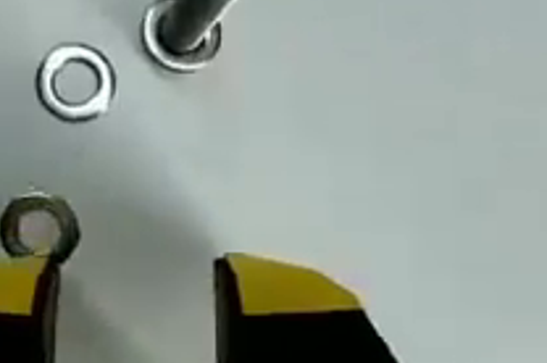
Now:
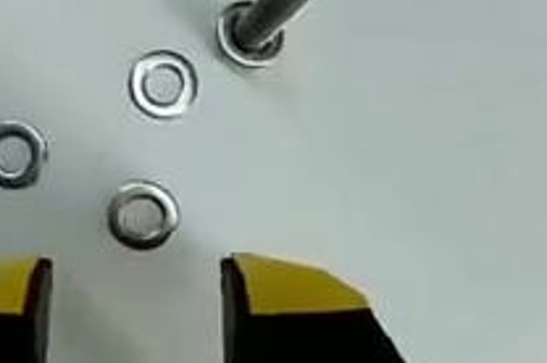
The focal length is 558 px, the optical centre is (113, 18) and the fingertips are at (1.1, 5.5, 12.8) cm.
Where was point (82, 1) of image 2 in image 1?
out of view
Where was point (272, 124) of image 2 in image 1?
[196, 131]
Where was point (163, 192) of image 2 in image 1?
[62, 204]
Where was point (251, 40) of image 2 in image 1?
[178, 41]
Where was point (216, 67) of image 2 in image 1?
[138, 66]
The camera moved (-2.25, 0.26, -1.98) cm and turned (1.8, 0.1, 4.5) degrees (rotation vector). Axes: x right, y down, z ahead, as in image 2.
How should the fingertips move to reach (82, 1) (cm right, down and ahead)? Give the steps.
In image 1: out of view, so can't triangulate
Depth by eye ~ 16.6 cm
Right of the camera = (x - centre x) * depth / focal length = (82 - 113) * 16.6 / 558 = -0.9 cm
Down from the camera = (y - centre y) * depth / focal length = (1 - 18) * 16.6 / 558 = -0.5 cm
Offset = (right, down, depth) - fingertips = (-0.9, -0.5, 16.6) - (1.1, 5.5, 12.8) = (-2.0, -6.0, 3.8) cm
Between the fingers? no
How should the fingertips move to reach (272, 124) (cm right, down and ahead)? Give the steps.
In image 1: (196, 131)
Lens distortion: small
Without the rotation = (196, 131) rotated by (-1.8, -0.1, -4.5) degrees = (205, 142)
Shift in x = 205 - 272 = -67 px
Pixels from centre = 205 - 113 = 92 px
Depth = (focal length * move right - pixels from centre * move ahead) / shift = (558 * (-2.25) - 92 * (-1.98)) / (-67) = (-1255.5 - (-182.16)) / (-67) = -1073.34 / (-67) = 16.0 cm
Right of the camera ~ 4.8 cm
Down from the camera ~ 3.2 cm
Offset = (right, down, depth) - fingertips = (4.8, 3.2, 16.0) - (1.1, 5.5, 12.8) = (3.7, -2.3, 3.2) cm
Between the fingers? no
